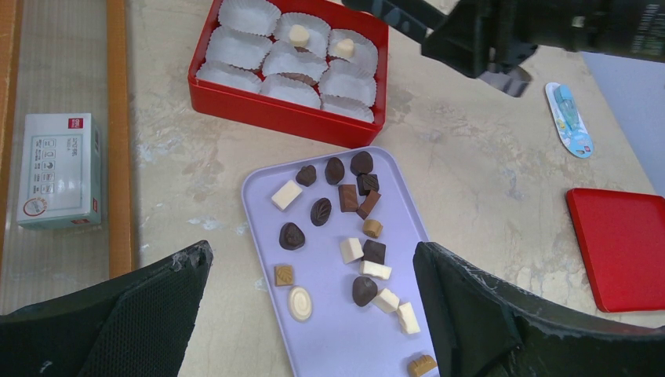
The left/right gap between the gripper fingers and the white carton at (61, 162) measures 0.256 m to the left.
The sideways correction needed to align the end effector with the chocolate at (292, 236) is 0.045 m to the left.
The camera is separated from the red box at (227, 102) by 0.411 m.
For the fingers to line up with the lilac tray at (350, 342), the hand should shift 0.022 m to the right.
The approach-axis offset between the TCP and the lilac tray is 0.051 m.
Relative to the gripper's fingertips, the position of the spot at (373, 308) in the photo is lower.
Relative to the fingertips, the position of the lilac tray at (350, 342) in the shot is lower.
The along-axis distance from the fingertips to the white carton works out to 0.154 m.
